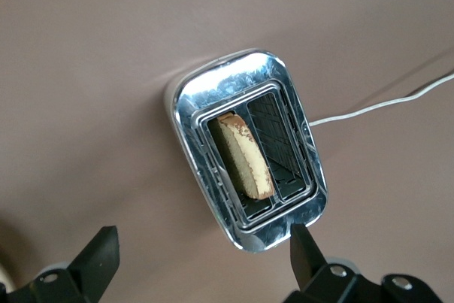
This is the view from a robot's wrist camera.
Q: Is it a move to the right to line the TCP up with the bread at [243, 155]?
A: Yep
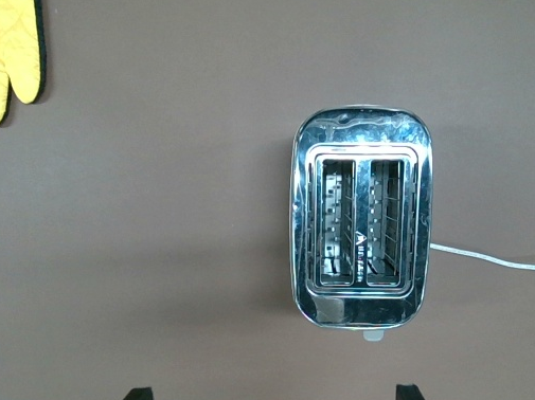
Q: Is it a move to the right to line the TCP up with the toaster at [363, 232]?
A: Yep
